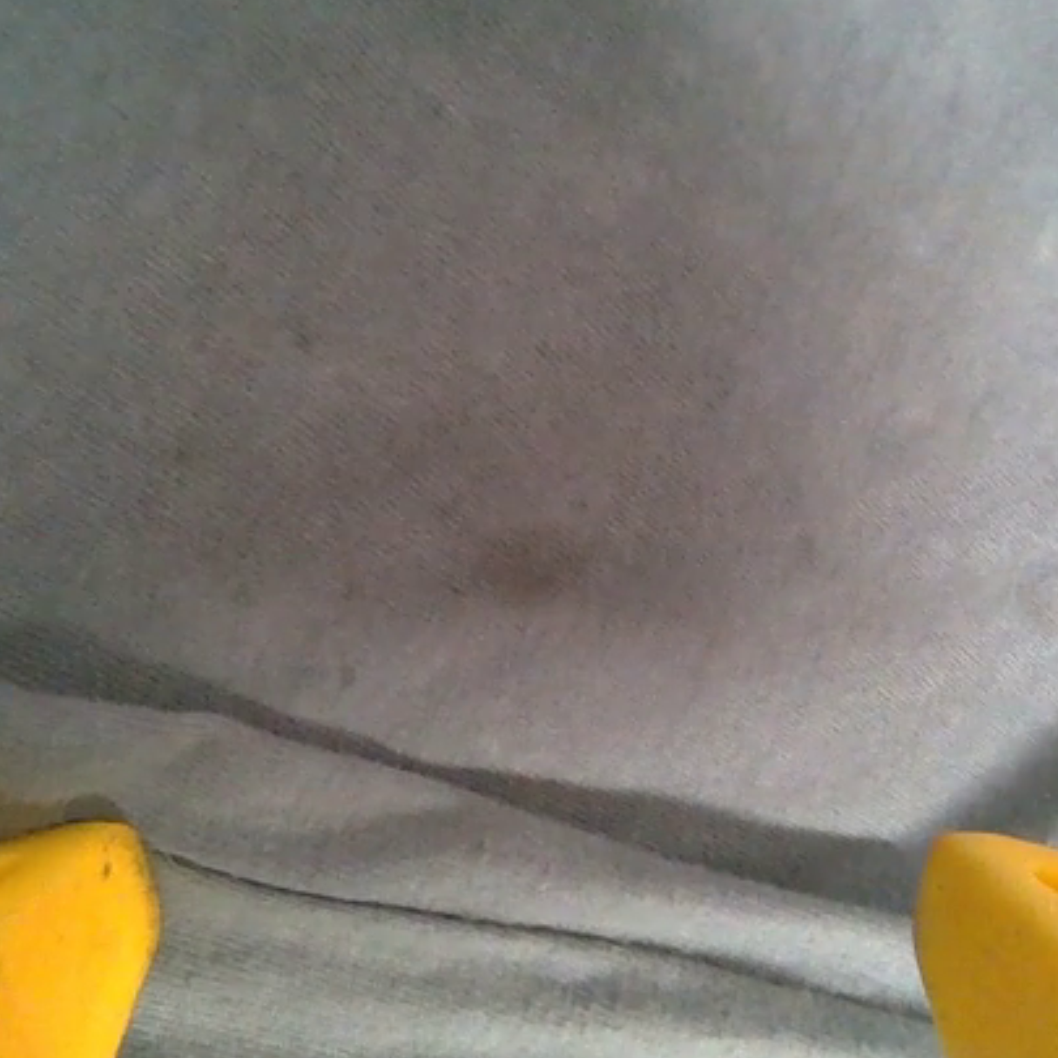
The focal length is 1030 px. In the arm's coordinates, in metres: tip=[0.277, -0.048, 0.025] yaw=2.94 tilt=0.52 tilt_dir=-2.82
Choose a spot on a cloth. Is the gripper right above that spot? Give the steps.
Cloth: at (549, 411)
Where the gripper would land: (463, 808)
Gap right in the picture ≈ 0.009 m
Gap up in the picture ≈ 0.042 m
Picture right, in the arm's axes = (cos(yaw), sin(yaw)) = (cos(2.94), sin(2.94)) = (-0.980, 0.200)
Picture up, in the arm's axes = (-sin(yaw), cos(yaw)) = (-0.200, -0.980)
Move = gap right × picture right + gap up × picture up = 0.009 × (-0.980, 0.200) + 0.042 × (-0.200, -0.980) = (-0.017, -0.039) m
Target = tip + move = (0.277, -0.048) + (-0.017, -0.039) = (0.260, -0.087) m
Length of the move = √((-0.017)² + (-0.039)²) = 0.043 m
Lined up (within 0.02 m)? 0.043 ≥ 0.02, so no
